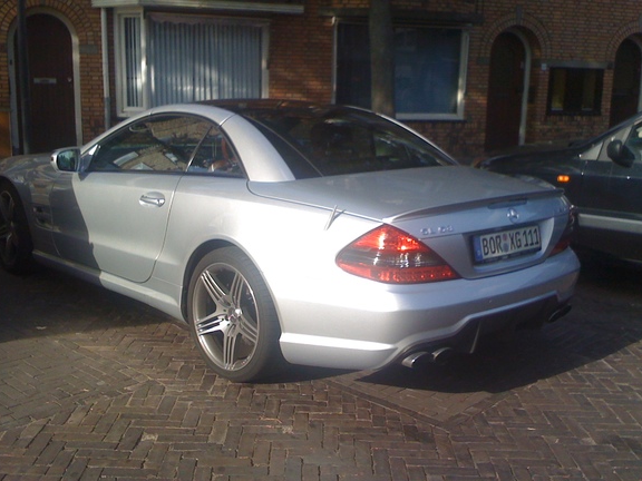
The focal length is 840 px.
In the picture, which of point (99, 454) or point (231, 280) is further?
point (231, 280)

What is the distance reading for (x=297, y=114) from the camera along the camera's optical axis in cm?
532

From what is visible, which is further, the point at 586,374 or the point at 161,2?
the point at 161,2

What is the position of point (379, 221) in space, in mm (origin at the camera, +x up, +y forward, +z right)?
(94, 4051, 281)

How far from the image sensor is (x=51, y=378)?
4.78 m

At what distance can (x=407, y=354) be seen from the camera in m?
4.11

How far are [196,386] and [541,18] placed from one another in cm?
1369

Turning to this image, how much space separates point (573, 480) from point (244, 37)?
11.7 m

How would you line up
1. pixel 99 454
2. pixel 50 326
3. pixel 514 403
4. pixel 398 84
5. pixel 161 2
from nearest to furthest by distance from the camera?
pixel 99 454, pixel 514 403, pixel 50 326, pixel 161 2, pixel 398 84

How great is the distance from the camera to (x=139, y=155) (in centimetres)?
564

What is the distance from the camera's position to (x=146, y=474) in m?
3.70

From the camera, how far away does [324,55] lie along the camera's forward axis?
14.7 m

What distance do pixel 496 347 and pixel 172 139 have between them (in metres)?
2.49

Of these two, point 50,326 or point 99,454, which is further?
point 50,326

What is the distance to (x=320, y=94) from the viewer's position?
14.8 meters

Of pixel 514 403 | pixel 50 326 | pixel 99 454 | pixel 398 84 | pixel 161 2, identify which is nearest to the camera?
pixel 99 454

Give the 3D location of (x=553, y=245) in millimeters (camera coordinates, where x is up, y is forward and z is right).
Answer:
(-28, 4762, 1308)

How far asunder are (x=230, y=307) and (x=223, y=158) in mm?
930

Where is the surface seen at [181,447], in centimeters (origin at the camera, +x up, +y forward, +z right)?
(-98, 397, -66)

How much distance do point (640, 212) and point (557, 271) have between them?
211 centimetres

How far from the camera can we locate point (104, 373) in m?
4.86

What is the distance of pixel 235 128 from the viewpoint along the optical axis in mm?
4959

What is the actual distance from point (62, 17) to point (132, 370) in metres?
10.0
